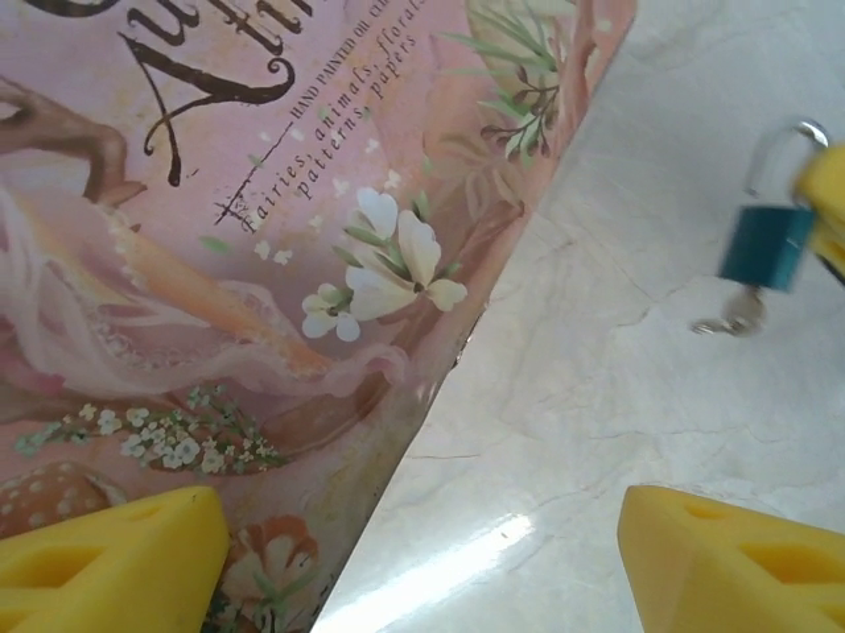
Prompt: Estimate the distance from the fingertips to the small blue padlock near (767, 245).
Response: 13.3 centimeters

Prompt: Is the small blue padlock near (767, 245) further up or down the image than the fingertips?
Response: up

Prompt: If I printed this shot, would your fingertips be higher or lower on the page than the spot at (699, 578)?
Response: higher

